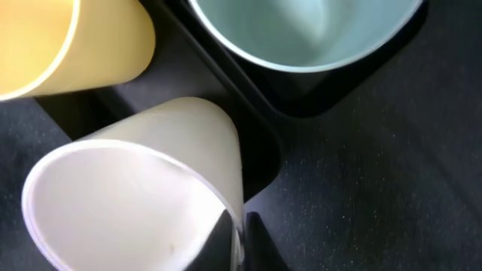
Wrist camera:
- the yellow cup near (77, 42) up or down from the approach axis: up
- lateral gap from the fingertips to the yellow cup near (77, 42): 4.9 centimeters left
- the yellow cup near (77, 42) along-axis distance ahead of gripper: 0.9 centimeters
